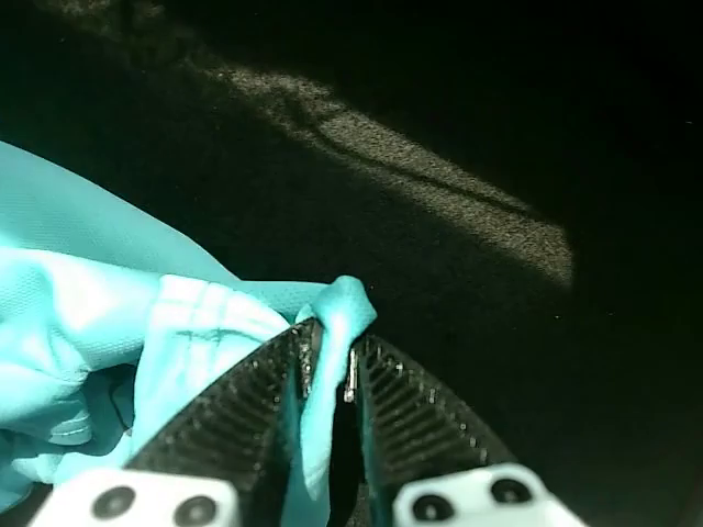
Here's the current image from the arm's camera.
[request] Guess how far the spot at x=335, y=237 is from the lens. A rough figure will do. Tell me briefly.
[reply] It's about 23 centimetres away.
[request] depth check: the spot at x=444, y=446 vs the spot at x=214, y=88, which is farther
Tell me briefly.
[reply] The more distant is the spot at x=214, y=88.
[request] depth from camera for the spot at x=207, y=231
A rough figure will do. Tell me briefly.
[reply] About 23 centimetres from the camera.
